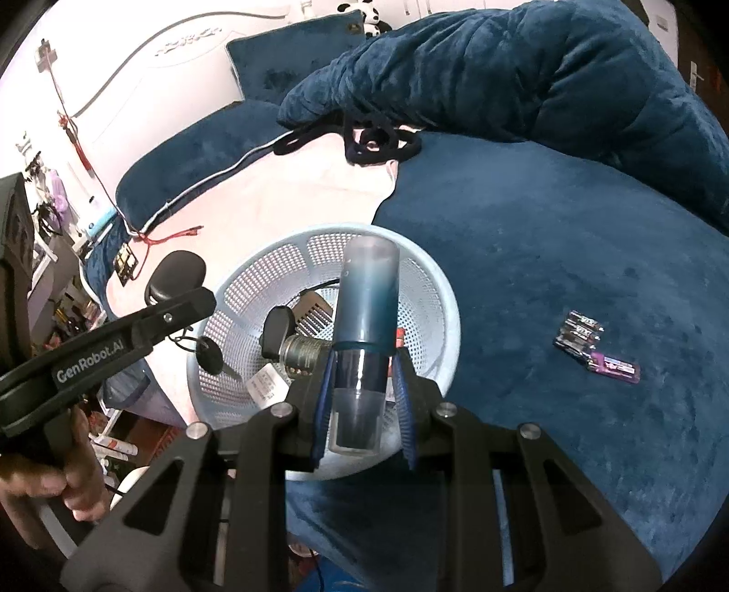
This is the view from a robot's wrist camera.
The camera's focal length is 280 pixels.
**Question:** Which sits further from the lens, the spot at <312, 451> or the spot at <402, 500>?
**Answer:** The spot at <402, 500>

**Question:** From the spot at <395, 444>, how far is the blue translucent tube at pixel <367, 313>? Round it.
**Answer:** 11 cm

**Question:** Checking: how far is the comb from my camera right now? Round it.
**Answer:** 32 cm

